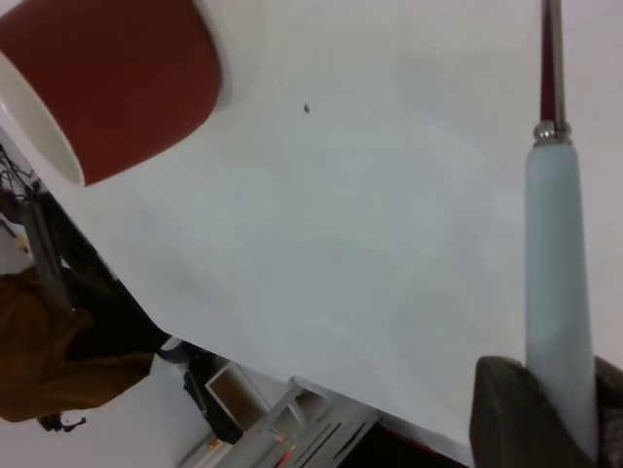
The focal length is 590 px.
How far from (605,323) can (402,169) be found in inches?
3.90

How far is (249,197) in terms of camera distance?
1.250 ft

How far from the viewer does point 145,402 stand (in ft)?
10.86

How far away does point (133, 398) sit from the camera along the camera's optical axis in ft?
10.72

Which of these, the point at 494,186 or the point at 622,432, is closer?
the point at 622,432

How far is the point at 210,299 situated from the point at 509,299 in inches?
15.42

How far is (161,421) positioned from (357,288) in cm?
329.4

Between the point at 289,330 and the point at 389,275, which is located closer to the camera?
the point at 389,275

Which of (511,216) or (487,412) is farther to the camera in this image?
(511,216)

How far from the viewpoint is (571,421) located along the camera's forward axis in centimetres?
10.8

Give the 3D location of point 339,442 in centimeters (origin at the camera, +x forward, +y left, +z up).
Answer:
(129.9, -7.0, -44.0)

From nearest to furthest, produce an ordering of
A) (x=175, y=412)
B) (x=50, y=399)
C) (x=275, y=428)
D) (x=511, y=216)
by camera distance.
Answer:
(x=511, y=216), (x=275, y=428), (x=50, y=399), (x=175, y=412)

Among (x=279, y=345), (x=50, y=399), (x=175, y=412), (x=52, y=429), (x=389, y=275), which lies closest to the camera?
(x=389, y=275)

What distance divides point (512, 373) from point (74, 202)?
2.409 ft

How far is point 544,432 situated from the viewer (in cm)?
9.3

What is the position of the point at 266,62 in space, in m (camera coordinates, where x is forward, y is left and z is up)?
(0.277, 0.019, 0.083)

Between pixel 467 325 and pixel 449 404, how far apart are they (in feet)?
0.30

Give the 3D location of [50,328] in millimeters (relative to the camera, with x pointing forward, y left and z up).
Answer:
(2223, 956, -326)

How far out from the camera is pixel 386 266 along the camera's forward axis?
1.029 feet

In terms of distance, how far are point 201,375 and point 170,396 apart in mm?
319

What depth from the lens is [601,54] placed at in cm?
16.4

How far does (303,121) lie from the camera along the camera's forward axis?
0.28 metres

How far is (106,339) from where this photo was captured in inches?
90.95
